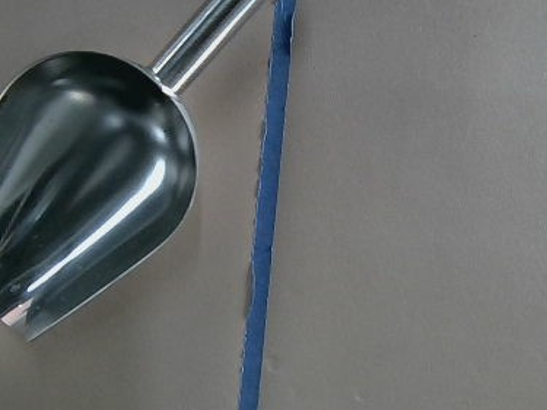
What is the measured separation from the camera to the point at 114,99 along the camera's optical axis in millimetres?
300

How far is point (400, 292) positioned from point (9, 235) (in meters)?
0.193

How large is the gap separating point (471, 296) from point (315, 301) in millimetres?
80

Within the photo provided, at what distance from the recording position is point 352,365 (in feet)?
1.143

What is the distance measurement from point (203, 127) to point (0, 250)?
0.370 feet

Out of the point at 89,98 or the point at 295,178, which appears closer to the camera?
the point at 89,98

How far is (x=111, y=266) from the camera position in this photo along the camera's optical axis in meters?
0.315

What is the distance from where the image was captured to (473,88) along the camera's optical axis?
0.340 metres

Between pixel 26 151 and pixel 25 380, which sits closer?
pixel 26 151

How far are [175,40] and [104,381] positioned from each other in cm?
17.6

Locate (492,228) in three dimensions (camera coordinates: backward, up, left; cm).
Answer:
(-34.6, -1.2, -11.1)

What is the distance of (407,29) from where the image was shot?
13.26 inches

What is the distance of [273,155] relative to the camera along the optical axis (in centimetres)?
33.9

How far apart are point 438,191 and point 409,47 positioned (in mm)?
74

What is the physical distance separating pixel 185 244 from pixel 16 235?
0.081 m

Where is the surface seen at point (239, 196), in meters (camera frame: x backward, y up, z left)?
(-0.340, 0.004, 0.017)

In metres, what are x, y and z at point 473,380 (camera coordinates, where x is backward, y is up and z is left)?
(-0.351, -0.091, -0.103)

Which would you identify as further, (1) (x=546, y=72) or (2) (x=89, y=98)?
(1) (x=546, y=72)

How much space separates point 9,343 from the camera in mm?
341

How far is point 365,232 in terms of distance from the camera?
13.52 inches

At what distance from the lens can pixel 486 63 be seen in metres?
0.339
